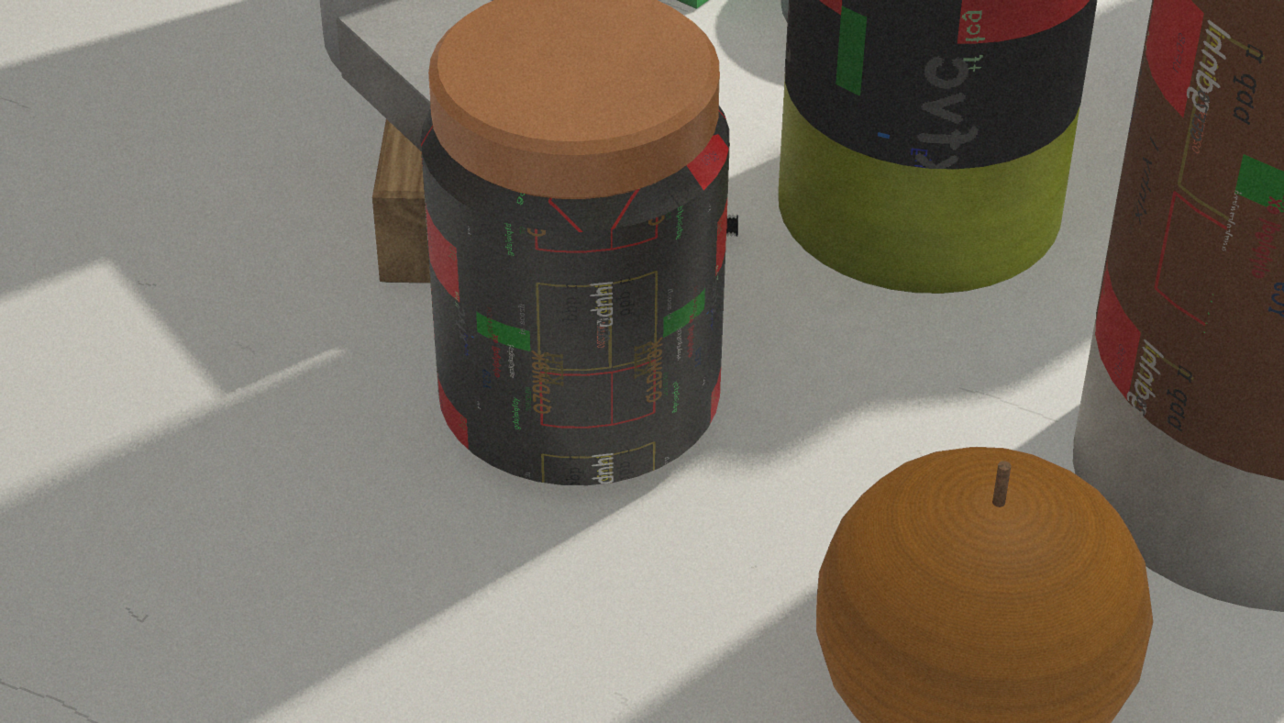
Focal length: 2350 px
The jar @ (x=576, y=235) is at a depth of 49 cm.
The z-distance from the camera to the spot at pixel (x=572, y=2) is 52 cm.
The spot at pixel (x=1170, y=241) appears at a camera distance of 48 cm.
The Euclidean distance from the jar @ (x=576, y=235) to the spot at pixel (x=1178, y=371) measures 13 cm.
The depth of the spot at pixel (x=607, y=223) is 49 cm.
